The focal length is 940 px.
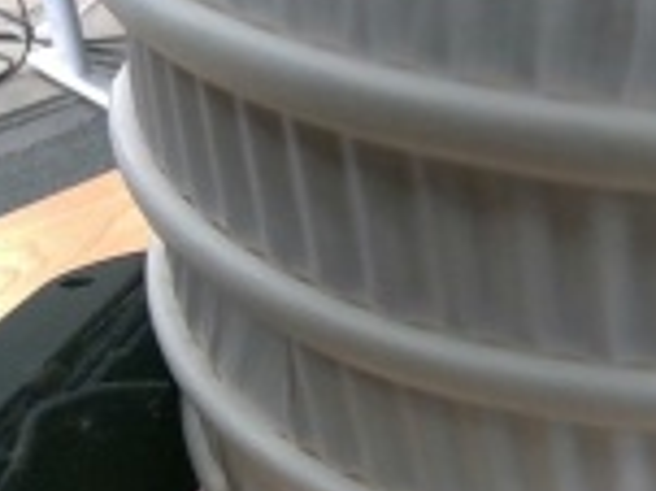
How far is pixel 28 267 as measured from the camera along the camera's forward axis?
0.453m

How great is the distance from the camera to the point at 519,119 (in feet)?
0.140

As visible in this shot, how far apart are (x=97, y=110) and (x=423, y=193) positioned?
1999 millimetres

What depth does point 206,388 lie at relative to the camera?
6.8 centimetres

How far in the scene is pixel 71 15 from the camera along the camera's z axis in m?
1.924

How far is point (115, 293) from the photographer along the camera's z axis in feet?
0.301

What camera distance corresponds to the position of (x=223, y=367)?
0.218 ft

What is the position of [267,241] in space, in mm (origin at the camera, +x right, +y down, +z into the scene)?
(-3, 0, 55)

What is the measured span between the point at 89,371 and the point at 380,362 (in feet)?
0.128

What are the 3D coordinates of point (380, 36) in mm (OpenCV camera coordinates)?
(3, -10, 45)

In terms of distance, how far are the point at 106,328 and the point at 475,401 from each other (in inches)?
1.84

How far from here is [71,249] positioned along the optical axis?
0.462m

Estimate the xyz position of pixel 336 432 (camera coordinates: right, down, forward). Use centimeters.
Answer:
(0.1, 1.2, 6.0)

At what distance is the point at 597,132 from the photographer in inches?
1.64

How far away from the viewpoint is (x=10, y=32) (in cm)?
226.9
